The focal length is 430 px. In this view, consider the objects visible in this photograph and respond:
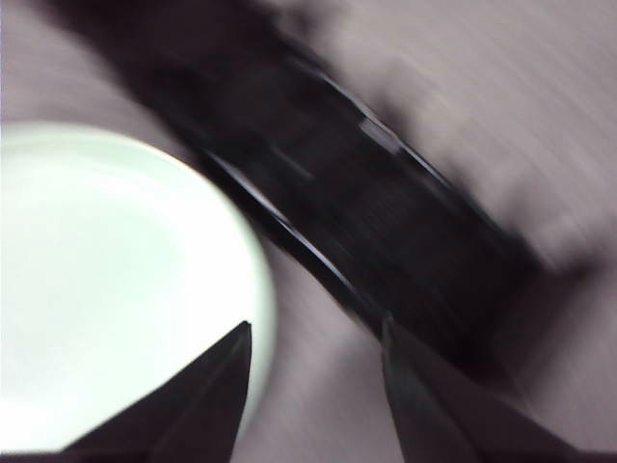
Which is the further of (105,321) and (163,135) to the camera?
(163,135)

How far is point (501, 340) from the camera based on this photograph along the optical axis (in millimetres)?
265

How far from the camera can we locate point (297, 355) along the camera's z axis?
25.1 cm

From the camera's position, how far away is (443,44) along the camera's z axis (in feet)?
1.209

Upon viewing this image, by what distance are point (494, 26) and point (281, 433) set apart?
0.376m

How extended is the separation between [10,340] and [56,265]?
0.139ft

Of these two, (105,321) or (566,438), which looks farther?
(566,438)

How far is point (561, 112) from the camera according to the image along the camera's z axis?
0.367m

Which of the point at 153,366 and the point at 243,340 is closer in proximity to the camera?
the point at 243,340

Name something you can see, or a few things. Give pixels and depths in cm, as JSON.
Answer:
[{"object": "green plate", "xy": [105, 288], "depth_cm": 23.8}]

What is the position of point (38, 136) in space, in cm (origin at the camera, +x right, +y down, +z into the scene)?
(-16.4, -5.5, 25.8)

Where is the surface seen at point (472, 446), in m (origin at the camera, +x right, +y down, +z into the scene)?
(0.024, 0.033, 0.067)

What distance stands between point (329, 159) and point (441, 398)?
0.709 ft

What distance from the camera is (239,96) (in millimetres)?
284

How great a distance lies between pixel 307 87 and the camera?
295 mm

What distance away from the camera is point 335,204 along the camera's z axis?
26.8 cm

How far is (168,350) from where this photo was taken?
0.763 ft

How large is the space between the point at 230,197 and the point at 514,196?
0.678ft
